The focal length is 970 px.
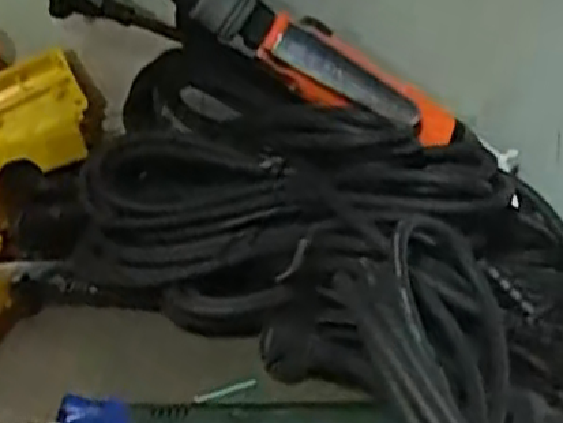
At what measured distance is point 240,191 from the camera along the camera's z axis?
51.2 cm

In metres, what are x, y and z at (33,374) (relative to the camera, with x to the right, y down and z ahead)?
(-0.142, 0.093, 0.559)

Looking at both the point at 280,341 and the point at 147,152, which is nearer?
the point at 280,341

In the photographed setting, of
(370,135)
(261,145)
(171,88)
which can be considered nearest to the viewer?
(370,135)

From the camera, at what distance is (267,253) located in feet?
1.564

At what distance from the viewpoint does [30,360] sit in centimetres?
56.0

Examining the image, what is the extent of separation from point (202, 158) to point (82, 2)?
0.137 metres

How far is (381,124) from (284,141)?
5.8 centimetres

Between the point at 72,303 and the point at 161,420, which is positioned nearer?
the point at 161,420

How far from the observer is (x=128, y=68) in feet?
2.135

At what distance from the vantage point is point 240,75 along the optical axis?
568mm

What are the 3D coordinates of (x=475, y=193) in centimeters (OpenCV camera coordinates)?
(9.1, -0.9, 45.2)

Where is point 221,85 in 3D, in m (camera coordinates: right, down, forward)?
(-0.036, -0.075, 0.581)

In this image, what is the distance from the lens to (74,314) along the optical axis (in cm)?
55.4

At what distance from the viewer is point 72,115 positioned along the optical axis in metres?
0.633

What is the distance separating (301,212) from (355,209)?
0.032 m

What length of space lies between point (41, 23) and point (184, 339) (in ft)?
0.793

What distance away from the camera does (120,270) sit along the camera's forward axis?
21.18 inches

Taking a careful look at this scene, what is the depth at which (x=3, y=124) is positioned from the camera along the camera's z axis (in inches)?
25.22

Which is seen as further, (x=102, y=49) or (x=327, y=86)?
(x=102, y=49)

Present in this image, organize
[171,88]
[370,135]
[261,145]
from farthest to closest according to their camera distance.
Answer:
1. [171,88]
2. [261,145]
3. [370,135]

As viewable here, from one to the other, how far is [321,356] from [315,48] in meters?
0.160

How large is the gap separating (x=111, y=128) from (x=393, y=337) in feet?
1.147
